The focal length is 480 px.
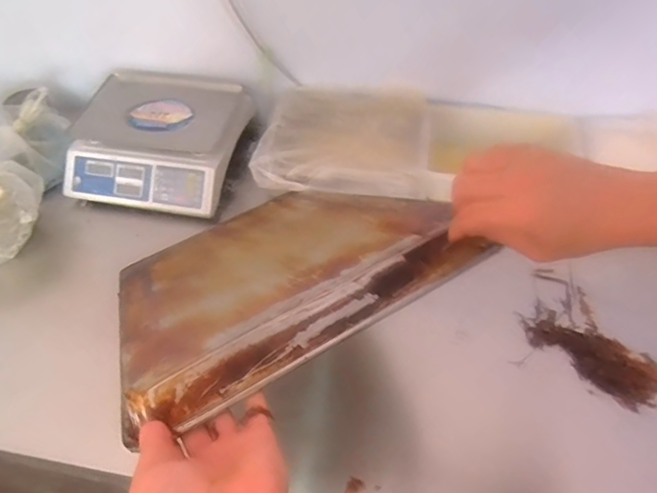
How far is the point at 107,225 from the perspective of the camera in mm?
1039

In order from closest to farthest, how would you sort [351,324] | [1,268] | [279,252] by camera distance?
[351,324] → [279,252] → [1,268]

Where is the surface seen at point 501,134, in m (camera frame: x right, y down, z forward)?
(0.378, -0.245, 1.052)

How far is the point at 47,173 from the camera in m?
1.07

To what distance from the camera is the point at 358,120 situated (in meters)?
1.08

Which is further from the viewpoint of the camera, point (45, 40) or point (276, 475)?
point (45, 40)

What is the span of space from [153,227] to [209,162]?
183 millimetres

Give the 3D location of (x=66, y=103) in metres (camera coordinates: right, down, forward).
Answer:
(-0.702, -0.383, 1.285)

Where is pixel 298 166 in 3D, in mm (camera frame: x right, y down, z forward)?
(-60, -160, 957)

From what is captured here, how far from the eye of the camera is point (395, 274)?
441 millimetres

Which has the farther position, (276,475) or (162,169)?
(162,169)

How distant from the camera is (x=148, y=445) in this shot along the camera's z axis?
0.33m

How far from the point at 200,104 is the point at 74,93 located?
44.3 cm

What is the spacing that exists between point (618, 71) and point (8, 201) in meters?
1.27

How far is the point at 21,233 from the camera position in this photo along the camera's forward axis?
965mm

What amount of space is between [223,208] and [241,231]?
296 mm

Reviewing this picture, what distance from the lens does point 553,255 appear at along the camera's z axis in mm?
400

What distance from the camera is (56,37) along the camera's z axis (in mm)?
1160

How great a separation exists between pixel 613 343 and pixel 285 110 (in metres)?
0.78

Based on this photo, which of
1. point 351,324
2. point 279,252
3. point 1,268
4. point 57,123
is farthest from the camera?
point 57,123

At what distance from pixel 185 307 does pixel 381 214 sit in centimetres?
24.9

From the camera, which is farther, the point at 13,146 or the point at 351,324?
the point at 13,146

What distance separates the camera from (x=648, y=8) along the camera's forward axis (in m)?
0.83
